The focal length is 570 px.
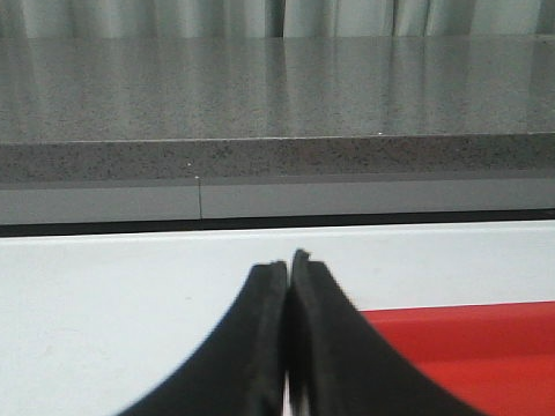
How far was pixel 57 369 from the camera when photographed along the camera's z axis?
0.399m

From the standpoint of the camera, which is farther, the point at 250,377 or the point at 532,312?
the point at 532,312

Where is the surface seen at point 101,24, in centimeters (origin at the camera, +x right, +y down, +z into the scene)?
(-33.8, -35.2, 107.7)

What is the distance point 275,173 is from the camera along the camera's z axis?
1.799 ft

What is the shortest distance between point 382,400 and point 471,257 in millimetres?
478

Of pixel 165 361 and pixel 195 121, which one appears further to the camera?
pixel 195 121

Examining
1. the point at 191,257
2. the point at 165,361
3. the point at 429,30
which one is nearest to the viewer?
the point at 165,361

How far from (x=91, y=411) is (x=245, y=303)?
303mm

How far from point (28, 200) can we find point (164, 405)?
1.775ft

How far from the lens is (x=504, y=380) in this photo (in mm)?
381

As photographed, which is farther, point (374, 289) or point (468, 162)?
point (468, 162)

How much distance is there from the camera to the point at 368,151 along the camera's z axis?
0.539 metres

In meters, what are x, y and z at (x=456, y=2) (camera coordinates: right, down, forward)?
(0.351, -0.402, 1.087)

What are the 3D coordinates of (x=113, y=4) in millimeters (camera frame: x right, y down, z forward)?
(-307, -383, 1050)

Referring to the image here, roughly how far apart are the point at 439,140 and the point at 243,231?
0.693 ft

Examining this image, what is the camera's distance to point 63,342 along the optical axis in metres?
0.424

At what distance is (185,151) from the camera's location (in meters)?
0.535

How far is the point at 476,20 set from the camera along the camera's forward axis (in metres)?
1.137

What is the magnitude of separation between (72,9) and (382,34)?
0.601 m

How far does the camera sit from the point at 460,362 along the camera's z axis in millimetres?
391

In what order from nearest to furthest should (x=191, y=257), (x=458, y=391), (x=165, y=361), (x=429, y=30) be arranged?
(x=458, y=391)
(x=165, y=361)
(x=191, y=257)
(x=429, y=30)

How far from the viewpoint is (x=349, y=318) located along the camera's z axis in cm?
9.4

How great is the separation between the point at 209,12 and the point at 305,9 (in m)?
0.186
